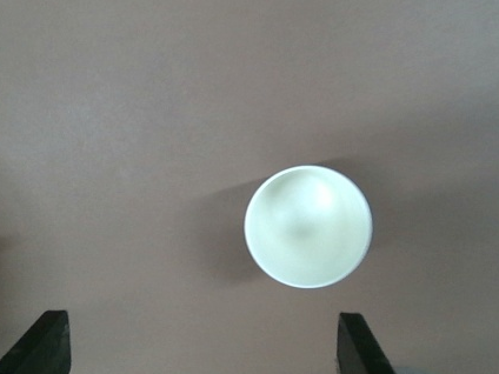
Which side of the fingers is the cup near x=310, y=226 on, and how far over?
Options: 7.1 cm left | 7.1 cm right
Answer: 7.1 cm right
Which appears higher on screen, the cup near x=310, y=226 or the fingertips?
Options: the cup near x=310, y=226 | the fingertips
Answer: the cup near x=310, y=226
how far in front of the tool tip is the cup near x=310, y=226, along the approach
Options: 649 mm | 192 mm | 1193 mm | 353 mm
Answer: 192 mm
